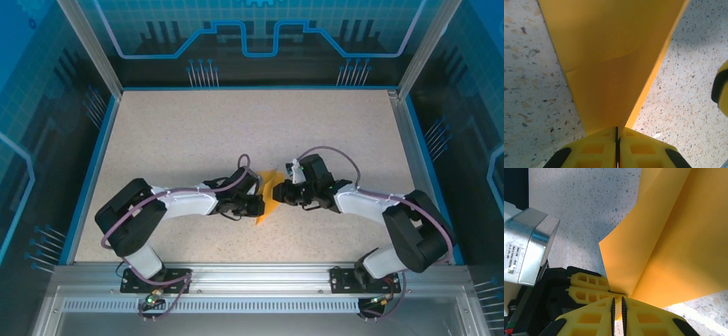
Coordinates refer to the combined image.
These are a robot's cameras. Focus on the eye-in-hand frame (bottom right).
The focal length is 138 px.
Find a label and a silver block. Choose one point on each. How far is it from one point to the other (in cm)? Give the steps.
Label: at (514, 259), depth ≈ 8.4 cm
Silver block: at (532, 248), depth ≈ 8.3 cm
Difference across the image ≈ 1.4 cm
Depth difference = 8.4 − 8.3 = 0.1 cm
Straight-line distance = √(difference across the image² + depth difference²) = √(1.4² + 0.1²) = 1.4 cm
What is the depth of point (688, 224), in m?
0.113
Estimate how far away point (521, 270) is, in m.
0.088
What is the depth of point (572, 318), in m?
0.064
